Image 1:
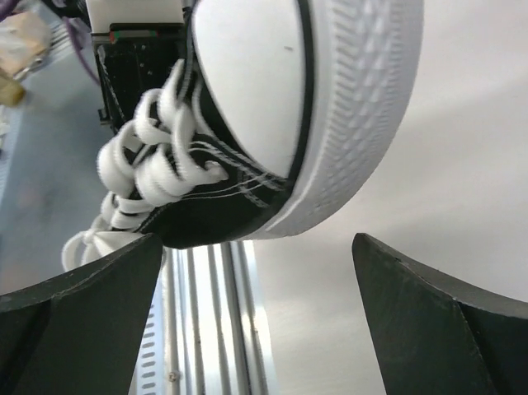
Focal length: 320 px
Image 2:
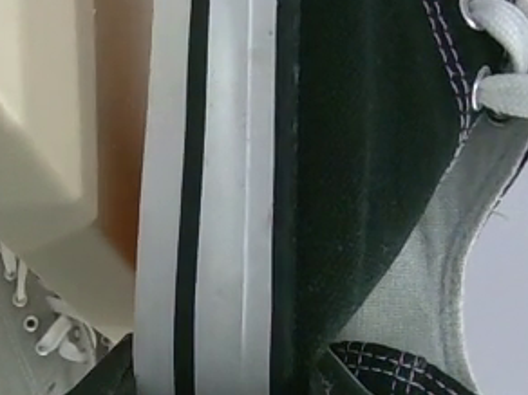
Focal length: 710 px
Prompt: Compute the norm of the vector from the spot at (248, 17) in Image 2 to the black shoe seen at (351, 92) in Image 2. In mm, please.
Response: Best guess: 28 millimeters.

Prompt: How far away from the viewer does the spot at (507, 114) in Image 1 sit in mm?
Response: Close to 322 millimeters.

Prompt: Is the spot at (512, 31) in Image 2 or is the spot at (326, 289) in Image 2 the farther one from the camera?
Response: The spot at (512, 31) in Image 2 is deeper.

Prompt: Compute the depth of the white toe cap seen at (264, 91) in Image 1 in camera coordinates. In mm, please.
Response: Roughly 96 millimeters.

